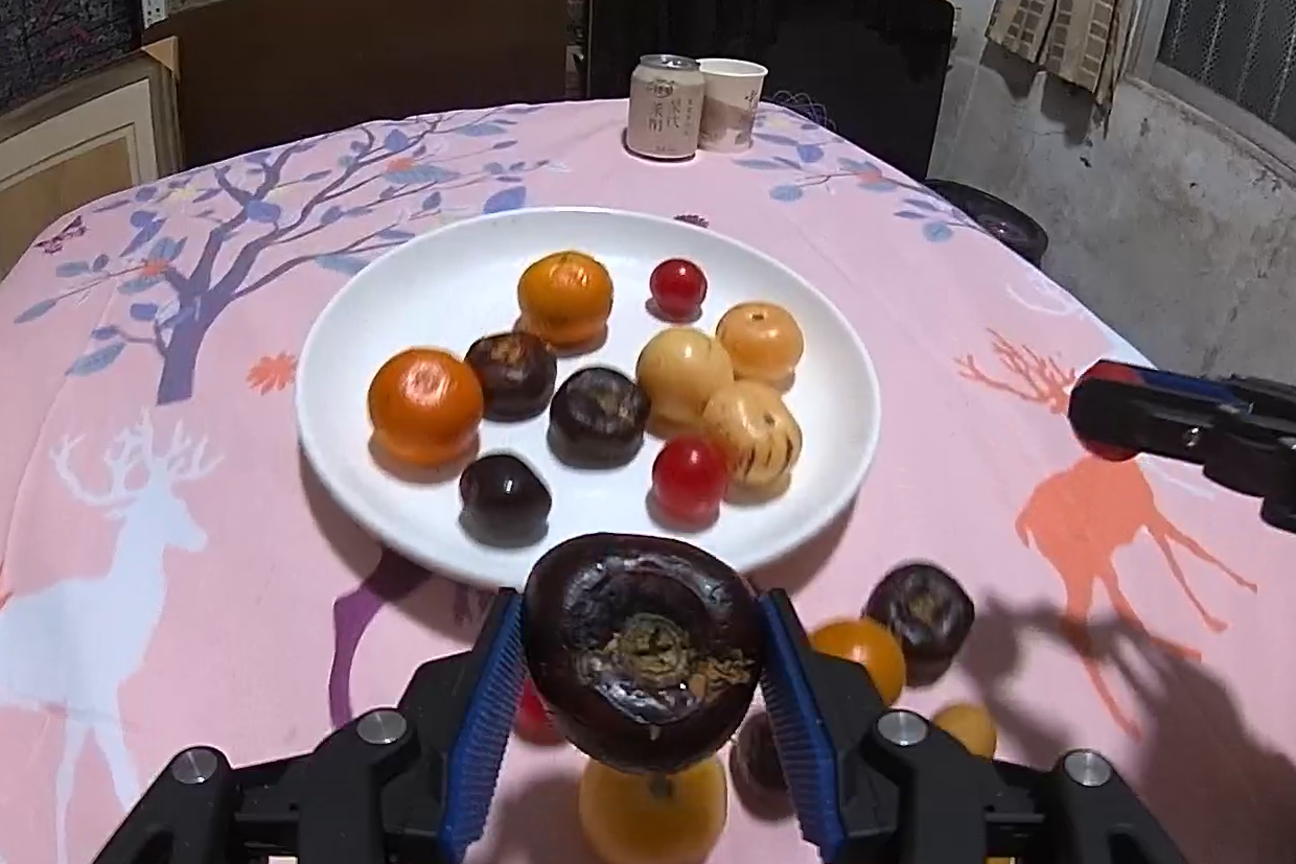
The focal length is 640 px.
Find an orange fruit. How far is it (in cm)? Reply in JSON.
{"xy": [425, 394], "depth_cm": 23.0}
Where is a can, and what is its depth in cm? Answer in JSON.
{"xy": [663, 111], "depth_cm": 50.3}
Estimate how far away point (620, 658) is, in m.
0.104
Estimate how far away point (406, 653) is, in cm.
20.2
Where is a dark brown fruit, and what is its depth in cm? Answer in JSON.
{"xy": [640, 634], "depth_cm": 10.7}
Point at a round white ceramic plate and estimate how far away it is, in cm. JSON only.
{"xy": [442, 289], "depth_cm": 32.8}
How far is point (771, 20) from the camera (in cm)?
119.0
